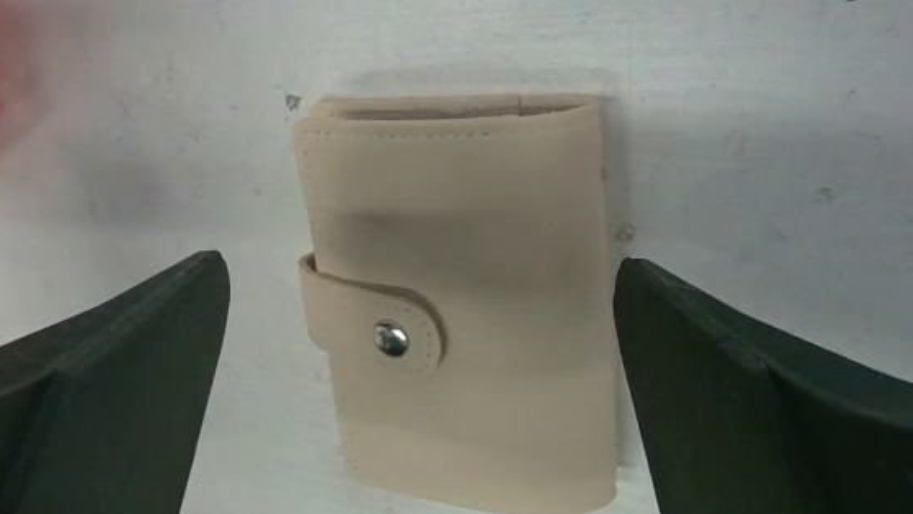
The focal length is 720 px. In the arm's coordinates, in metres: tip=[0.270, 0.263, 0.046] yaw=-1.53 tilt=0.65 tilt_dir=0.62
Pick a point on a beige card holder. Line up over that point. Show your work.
Beige card holder: pixel (456, 266)
Spot straight below the gripper: (447, 240)
Error right in the image ≈ 0.003 m
Error up in the image ≈ -0.006 m
Image right, in the arm's axes = (cos(yaw), sin(yaw)) = (cos(-1.53), sin(-1.53)) = (0.041, -0.999)
Image up, in the arm's axes = (-sin(yaw), cos(yaw)) = (0.999, 0.041)
Move = error right · image right + error up · image up = 0.003 · (0.041, -0.999) + (-0.006) · (0.999, 0.041) = (-0.006, -0.003) m
Target = tip + move = (0.270, 0.263) + (-0.006, -0.003) = (0.264, 0.260) m
Distance to move = √((-0.006)² + (-0.003)²) = 0.007 m
Already lined up (within 0.02 m)? 0.007 < 0.02, so yes
